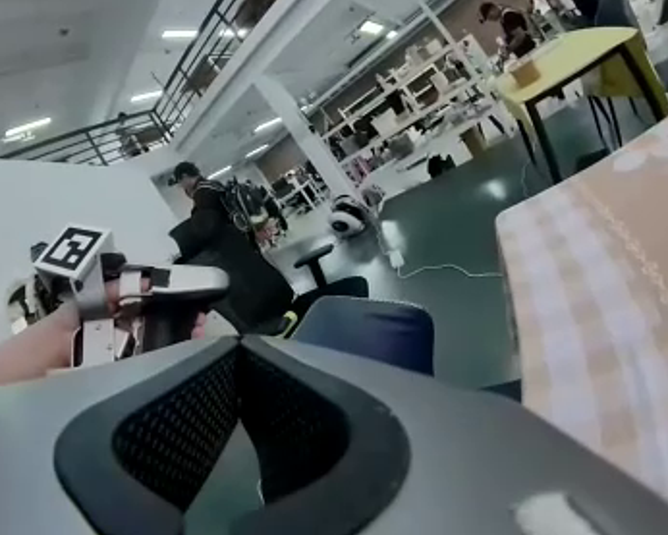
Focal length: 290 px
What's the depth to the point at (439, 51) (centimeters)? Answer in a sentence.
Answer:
That's 263 centimetres.
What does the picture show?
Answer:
A tilted view of a large indoor workspace with people, chairs, shelves, a yellow table and a checkered cloth, with gripper parts in the foreground.
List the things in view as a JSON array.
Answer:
["people", "chairs", "yellow table", "checkered cloth", "shelves", "railing", "ceiling lights", "white cable", "black and white square marker"]
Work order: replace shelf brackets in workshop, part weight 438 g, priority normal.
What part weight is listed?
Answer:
438 g
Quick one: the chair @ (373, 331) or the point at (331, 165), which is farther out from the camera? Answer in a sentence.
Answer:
It's the point at (331, 165).
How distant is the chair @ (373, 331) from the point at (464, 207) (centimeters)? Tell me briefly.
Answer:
Estimated: 227 centimetres.
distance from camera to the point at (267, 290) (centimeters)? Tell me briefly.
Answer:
154 centimetres from the camera.
